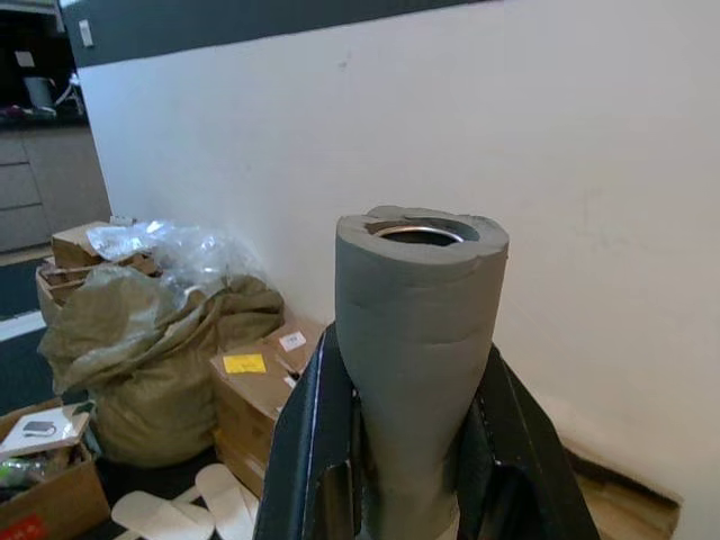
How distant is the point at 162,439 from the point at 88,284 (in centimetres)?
42.0

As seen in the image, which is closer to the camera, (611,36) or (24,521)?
(611,36)

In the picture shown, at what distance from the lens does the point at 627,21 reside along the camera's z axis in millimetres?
605

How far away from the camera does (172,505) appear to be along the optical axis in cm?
107.0

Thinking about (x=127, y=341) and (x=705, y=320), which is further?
(x=127, y=341)

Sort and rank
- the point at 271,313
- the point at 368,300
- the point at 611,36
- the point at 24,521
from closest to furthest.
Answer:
the point at 368,300
the point at 611,36
the point at 24,521
the point at 271,313

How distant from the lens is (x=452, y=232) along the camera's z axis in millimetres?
76

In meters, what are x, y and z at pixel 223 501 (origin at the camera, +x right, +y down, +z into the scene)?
(-0.324, 0.565, 1.073)

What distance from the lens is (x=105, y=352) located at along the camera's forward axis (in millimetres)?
1029

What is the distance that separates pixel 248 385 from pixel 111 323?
15.02 inches

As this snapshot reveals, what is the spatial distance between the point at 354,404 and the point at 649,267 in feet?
2.393

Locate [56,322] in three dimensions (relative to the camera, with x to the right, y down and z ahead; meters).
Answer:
(-0.714, 0.141, 1.068)

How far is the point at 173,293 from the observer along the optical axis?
4.049 feet

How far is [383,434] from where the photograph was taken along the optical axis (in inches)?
2.87

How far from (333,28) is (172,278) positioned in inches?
31.27

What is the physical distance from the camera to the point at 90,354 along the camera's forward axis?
3.355ft

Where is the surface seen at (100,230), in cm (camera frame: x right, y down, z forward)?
(-85.8, -10.8, 150.1)

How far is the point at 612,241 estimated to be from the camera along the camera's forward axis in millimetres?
688

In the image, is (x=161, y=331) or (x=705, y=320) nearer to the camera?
(x=705, y=320)

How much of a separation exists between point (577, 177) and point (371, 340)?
725 mm

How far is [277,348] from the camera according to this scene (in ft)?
3.813

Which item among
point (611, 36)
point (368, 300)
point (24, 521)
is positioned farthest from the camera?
point (24, 521)

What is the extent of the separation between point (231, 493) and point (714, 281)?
3.495 feet
